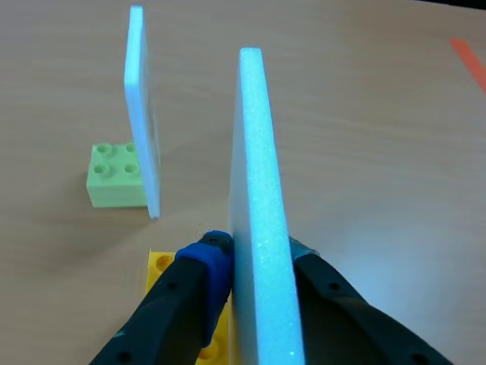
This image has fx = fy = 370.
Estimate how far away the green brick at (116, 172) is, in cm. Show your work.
Real size ≈ 3.5 cm
Opposite edges: (116, 144), (116, 207)
Apparent size = 207 - 144 = 63 px
Distance = focal length × real size / apparent size = 370 × 3.5 / 63 = 20.6 cm
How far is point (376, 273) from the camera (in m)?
0.202
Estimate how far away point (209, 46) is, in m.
0.332
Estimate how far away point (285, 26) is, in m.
0.373
